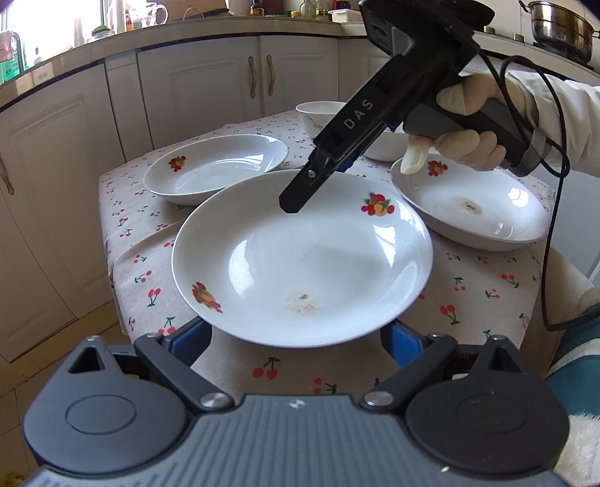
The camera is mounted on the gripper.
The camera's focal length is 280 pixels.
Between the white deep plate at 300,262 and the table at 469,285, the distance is 13.0cm.
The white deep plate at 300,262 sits 20.0cm from the camera.
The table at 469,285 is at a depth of 18.1cm.
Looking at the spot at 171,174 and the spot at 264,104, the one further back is the spot at 264,104.
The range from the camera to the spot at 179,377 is 7.1cm.
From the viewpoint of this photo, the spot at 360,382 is 13.7cm away.
